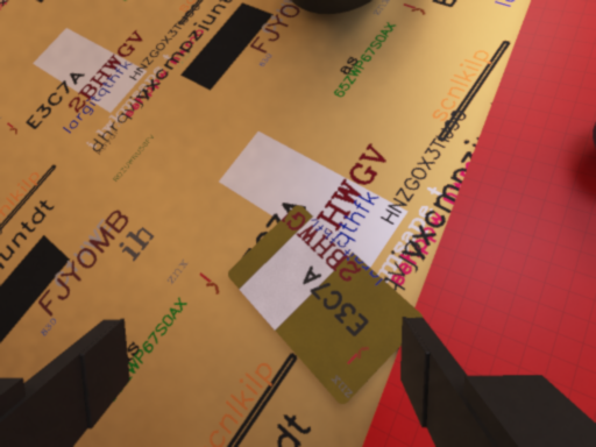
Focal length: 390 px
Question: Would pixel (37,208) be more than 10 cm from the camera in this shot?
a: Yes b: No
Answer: a

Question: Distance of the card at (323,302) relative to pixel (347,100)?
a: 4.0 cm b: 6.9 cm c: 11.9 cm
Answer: c

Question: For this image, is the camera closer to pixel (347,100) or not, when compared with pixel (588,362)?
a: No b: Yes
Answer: a

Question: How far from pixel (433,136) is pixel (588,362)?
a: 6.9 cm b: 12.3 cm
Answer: b

